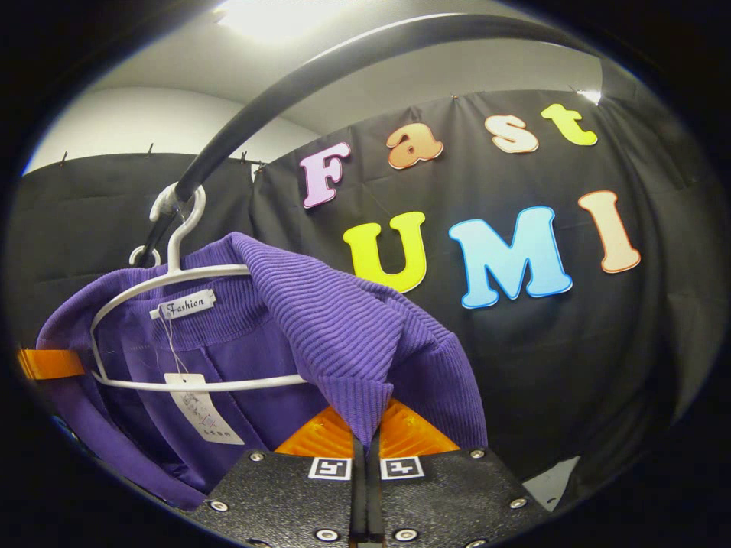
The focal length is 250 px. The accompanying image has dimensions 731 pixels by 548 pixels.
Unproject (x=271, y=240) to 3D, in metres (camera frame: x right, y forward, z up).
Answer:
(-0.450, 1.110, 0.185)

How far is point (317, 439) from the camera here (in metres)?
0.08

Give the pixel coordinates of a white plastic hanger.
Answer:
(180, 277)

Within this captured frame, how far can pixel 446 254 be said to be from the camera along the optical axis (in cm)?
74.1

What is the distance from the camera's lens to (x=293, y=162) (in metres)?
1.11

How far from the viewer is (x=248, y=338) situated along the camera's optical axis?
0.501ft

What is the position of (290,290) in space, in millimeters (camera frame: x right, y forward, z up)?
(-40, 126, -10)

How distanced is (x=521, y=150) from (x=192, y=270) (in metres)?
0.94

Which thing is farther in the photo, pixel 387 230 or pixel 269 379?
pixel 387 230

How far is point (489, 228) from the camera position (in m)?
0.68

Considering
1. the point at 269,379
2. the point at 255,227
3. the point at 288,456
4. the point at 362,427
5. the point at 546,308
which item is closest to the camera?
the point at 288,456

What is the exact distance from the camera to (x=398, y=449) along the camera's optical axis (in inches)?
2.93

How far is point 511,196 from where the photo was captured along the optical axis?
641 millimetres

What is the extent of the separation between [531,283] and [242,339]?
0.72m

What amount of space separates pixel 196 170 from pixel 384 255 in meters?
0.74

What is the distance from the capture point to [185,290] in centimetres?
14.5

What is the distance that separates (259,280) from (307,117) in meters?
2.87

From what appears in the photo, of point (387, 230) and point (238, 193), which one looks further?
point (238, 193)
